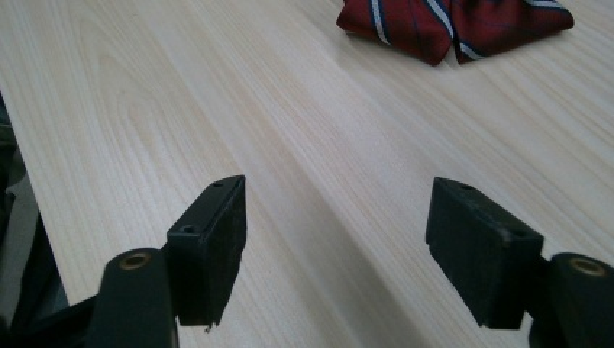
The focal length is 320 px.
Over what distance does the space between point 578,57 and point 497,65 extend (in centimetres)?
4.3

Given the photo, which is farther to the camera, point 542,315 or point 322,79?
point 322,79

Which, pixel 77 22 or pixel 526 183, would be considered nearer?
pixel 526 183

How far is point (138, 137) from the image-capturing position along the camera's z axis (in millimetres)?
188

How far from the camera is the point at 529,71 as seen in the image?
0.578ft

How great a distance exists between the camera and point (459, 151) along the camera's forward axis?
6.47 inches

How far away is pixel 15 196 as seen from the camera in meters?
0.234

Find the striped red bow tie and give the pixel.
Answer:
(453, 22)

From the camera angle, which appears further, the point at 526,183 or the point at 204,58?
the point at 204,58

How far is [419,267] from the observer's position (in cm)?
14.6

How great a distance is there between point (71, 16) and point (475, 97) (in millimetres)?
283

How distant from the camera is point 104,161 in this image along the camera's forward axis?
184 millimetres

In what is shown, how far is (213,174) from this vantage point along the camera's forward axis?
17.4 centimetres

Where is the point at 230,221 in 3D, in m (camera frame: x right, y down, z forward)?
(-0.020, 0.013, 0.085)

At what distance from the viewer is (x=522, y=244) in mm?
66

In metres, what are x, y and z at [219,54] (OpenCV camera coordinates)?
(-0.056, -0.077, 0.204)

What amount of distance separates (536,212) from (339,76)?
12.5 centimetres

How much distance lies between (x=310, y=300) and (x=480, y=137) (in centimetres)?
12.1
